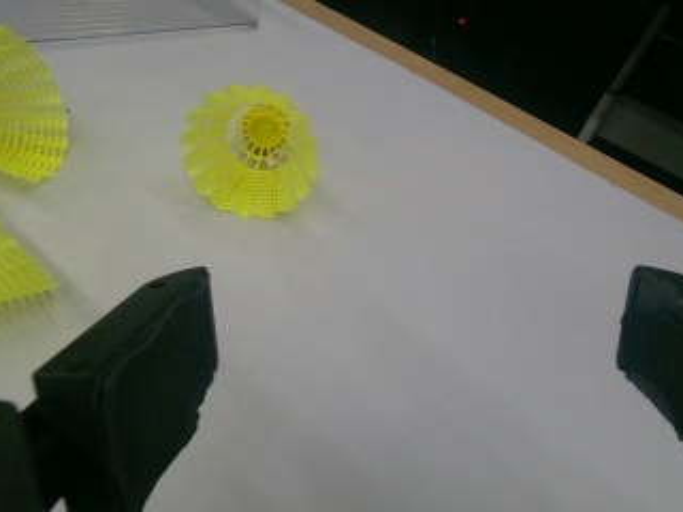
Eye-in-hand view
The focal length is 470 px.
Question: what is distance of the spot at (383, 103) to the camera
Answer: Maybe 360 mm.

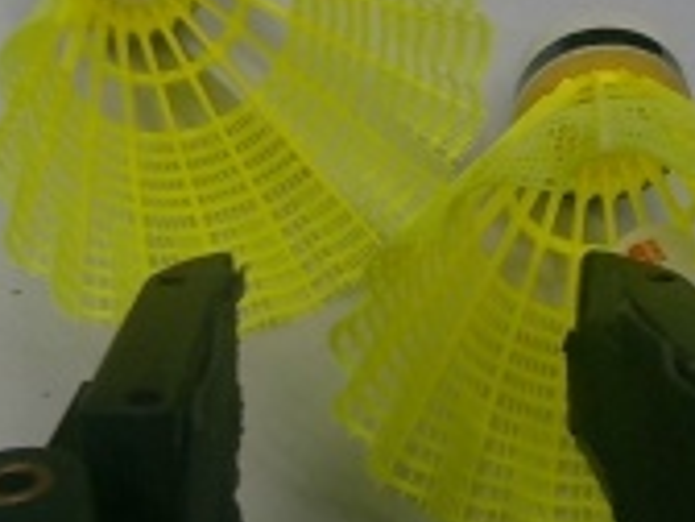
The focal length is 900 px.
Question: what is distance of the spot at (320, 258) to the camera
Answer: Maybe 134 mm.

